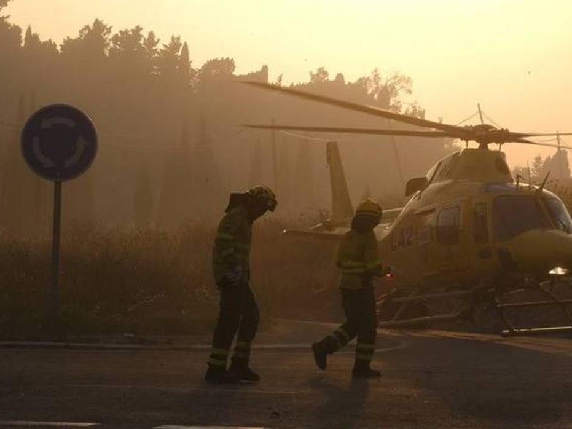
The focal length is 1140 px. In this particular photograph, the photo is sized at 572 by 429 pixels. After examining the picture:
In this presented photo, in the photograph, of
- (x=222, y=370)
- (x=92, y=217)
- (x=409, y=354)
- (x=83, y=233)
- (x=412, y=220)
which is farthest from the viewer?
(x=92, y=217)

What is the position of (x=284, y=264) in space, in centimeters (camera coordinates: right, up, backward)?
(-6, -163, -3704)

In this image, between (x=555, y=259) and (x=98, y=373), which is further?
(x=555, y=259)

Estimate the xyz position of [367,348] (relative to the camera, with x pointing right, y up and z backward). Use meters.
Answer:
(0.76, -1.25, -10.56)

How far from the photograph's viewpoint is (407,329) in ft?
65.4

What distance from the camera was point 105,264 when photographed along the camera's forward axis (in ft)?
65.0

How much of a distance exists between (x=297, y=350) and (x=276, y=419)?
653cm

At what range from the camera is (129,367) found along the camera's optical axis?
10725 millimetres

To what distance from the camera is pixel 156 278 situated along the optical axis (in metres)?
20.0

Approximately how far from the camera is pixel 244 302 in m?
10.1

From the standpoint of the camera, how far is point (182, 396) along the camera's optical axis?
27.8 feet

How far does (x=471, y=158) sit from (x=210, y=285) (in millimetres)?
7290

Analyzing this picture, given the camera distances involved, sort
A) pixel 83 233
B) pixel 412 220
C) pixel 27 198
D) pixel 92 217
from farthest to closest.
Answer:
pixel 27 198 > pixel 92 217 > pixel 83 233 > pixel 412 220

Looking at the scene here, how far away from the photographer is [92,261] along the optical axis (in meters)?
20.3

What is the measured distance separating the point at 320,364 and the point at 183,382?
5.47 ft

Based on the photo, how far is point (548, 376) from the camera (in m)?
10.3

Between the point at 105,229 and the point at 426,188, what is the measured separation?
70.6 ft

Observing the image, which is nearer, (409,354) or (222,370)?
(222,370)

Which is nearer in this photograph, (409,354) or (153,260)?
(409,354)

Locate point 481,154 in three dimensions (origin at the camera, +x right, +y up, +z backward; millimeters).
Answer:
(3212, 985, -18676)

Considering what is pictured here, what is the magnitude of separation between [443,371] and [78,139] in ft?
19.0

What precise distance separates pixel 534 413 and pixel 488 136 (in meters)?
12.0

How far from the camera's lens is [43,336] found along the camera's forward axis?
13.8 metres
